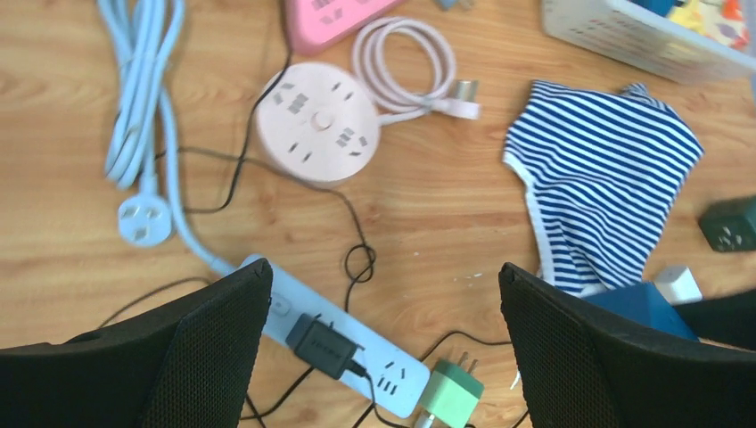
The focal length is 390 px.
When the striped cloth at (602,151) is dragged toward the photo's centre, which side of it trails, right or left?
(a) left
(b) right
(b) right
Moving the striped cloth at (602,151) the least distance sideways to touch a side border, which border, left or right, would it touch?
(a) left
(b) right
(b) right
